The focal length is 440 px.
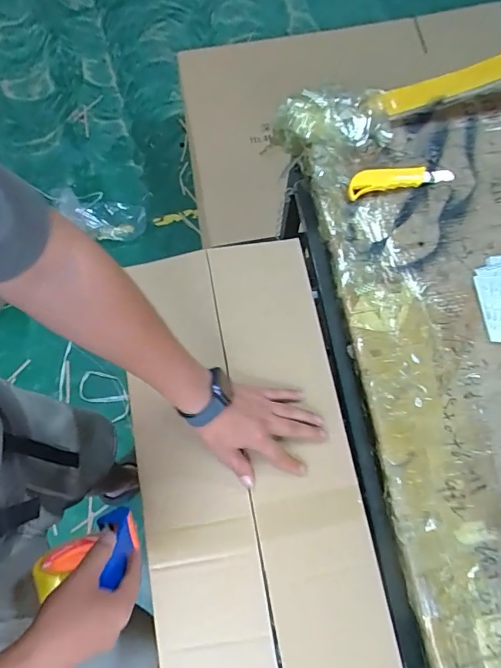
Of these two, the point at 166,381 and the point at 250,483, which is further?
the point at 250,483

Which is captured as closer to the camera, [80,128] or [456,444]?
[456,444]

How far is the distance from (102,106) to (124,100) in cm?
9.1

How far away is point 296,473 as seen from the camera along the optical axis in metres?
0.594

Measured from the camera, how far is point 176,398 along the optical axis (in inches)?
20.28

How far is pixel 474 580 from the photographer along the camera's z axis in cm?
57.8

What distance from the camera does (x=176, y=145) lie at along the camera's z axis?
159.7cm

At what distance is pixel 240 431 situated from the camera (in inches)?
21.80

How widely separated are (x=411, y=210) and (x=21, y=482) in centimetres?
67.8

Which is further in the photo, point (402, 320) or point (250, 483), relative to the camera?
point (402, 320)

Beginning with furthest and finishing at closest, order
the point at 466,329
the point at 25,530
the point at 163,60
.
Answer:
the point at 163,60 → the point at 466,329 → the point at 25,530

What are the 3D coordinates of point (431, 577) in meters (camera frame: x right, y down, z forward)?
(0.236, 0.317, 0.572)

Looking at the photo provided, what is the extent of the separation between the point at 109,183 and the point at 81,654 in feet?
4.757

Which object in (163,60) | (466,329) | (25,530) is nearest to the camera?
(25,530)

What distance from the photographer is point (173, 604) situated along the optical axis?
22.71 inches

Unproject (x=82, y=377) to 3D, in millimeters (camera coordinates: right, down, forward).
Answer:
(-537, 138, 1406)

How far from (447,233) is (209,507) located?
0.547 metres

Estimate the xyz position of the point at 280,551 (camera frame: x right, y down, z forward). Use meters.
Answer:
(0.041, 0.293, 0.592)

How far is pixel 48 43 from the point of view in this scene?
5.438 ft

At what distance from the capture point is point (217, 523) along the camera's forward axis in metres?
0.594

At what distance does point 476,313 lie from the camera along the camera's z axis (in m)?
0.658

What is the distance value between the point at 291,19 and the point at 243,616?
189.6 centimetres

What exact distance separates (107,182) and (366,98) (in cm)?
110.9
